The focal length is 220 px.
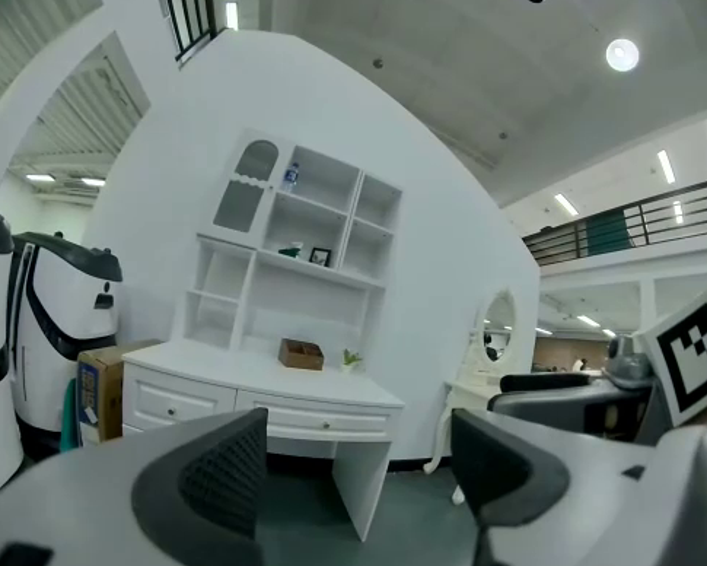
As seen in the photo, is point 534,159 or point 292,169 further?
point 534,159

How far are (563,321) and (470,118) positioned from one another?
572.5 cm

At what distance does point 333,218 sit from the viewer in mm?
1227

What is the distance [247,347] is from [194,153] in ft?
4.340

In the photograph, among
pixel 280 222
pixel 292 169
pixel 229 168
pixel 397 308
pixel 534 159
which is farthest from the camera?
pixel 534 159

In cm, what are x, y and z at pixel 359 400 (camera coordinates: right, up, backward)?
(1.9, -41.6, -71.4)

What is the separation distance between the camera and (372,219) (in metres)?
1.473

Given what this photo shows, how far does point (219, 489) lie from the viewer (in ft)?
0.138

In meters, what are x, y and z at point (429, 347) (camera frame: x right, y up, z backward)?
(0.545, -0.461, -1.479)

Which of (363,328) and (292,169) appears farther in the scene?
(363,328)

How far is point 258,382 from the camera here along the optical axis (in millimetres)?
652

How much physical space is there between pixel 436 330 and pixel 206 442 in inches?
64.29

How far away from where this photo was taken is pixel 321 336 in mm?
1314

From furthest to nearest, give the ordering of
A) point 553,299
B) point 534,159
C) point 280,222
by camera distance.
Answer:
point 553,299
point 534,159
point 280,222

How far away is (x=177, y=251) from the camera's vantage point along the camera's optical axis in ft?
3.675

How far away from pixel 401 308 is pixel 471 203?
3.989 feet

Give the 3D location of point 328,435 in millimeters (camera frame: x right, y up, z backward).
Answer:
(-90, -524, -653)

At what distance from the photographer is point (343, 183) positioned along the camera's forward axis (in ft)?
4.464

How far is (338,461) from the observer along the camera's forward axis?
1.108m

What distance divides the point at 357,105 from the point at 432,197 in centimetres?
99.0

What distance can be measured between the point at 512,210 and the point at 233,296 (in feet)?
19.788

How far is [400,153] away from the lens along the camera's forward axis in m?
1.632

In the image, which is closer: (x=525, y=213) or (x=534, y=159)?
(x=534, y=159)
